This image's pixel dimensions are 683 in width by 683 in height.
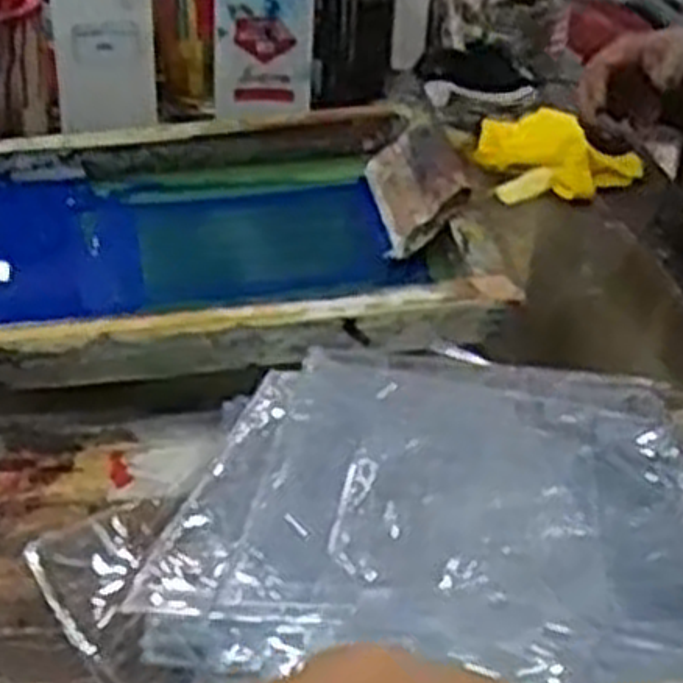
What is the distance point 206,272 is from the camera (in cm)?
105.6

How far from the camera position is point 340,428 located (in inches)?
31.13

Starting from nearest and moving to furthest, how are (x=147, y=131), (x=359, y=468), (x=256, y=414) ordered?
(x=359, y=468), (x=256, y=414), (x=147, y=131)

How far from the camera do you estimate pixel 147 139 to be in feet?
3.92

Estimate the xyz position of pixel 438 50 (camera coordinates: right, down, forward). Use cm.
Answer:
(11.2, -33.7, 144.2)

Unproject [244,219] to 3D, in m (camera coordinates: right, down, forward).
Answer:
(-0.088, -0.111, 1.106)

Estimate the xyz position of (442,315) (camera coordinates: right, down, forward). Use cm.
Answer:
(7.4, -1.9, 91.8)

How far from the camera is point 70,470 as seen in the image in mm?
832

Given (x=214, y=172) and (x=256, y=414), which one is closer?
(x=256, y=414)

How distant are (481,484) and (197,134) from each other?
59.8cm

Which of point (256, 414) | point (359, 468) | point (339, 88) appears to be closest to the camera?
point (359, 468)

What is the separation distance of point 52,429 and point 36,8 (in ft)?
1.79

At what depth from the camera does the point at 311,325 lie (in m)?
0.90

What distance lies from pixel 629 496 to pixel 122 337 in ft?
1.22

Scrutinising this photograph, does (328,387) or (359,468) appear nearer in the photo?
(359,468)

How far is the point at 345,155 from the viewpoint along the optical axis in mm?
1244

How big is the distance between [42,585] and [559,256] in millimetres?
679

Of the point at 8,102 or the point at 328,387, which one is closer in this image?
the point at 328,387

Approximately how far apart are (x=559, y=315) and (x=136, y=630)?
66.0cm

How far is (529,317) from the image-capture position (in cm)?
121.0

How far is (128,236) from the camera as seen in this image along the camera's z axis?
1133mm

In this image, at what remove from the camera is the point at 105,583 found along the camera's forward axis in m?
0.72

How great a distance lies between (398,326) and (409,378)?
72mm
